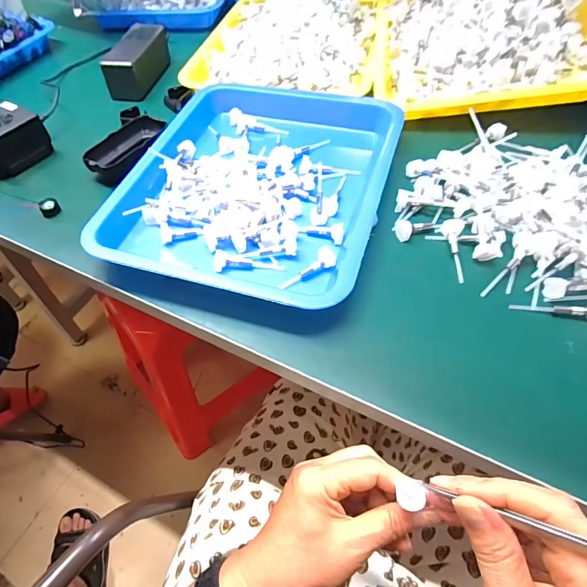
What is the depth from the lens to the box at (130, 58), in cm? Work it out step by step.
Opposite edges: (136, 24), (135, 102)
Real size parallel to the image plane ≈ 11.9 cm
Apparent size = √((136 − 135)² + (102 − 24)²) = 78 px
Focal length ≈ 390 px
Depth = focal length × real size ÷ apparent size = 390 × 11.9 ÷ 78 = 59.5 cm
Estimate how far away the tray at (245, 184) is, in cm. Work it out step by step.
Opposite edges: (90, 218), (356, 282)
Real size parallel to the image plane ≈ 30.4 cm
Apparent size = √((356 − 90)² + (282 − 218)²) = 274 px
Depth = focal length × real size ÷ apparent size = 390 × 30.4 ÷ 274 = 43.3 cm
